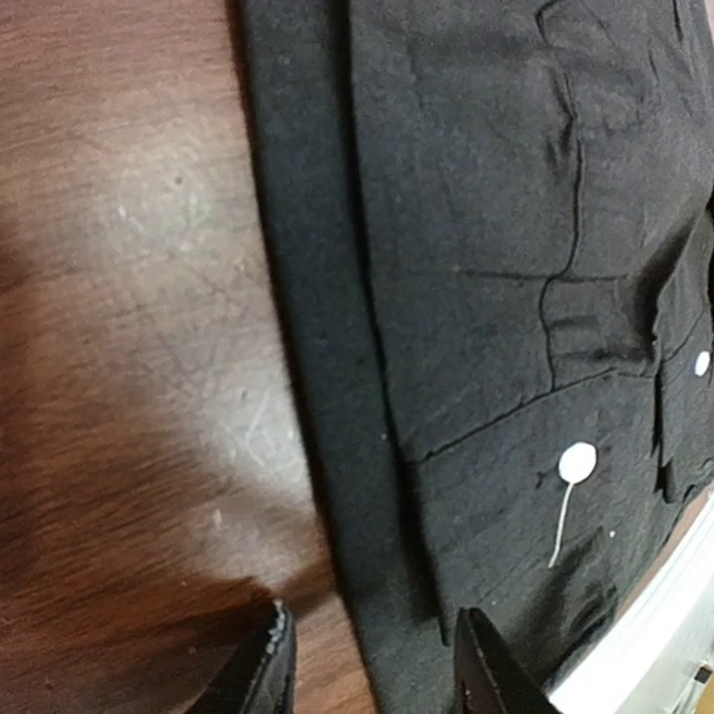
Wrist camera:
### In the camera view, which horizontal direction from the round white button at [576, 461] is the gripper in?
left

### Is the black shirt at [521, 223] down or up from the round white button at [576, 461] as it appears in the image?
up

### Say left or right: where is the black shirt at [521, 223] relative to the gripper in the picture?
right

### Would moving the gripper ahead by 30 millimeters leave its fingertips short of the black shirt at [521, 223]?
yes

